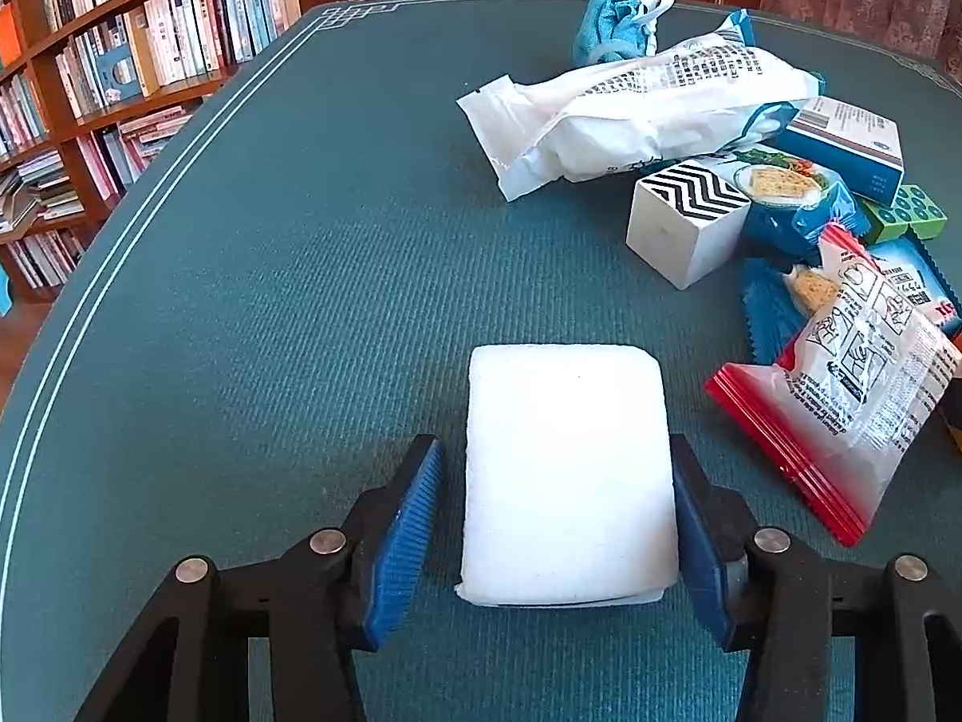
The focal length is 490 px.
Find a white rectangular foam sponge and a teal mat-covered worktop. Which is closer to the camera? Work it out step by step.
White rectangular foam sponge: at (567, 475), depth ≈ 10.0 cm
Teal mat-covered worktop: at (272, 276), depth ≈ 17.0 cm
Comparison: 10.0 < 17.0
Closer to the camera: white rectangular foam sponge
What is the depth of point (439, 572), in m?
0.109
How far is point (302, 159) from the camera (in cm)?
22.0
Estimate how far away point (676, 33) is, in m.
0.352
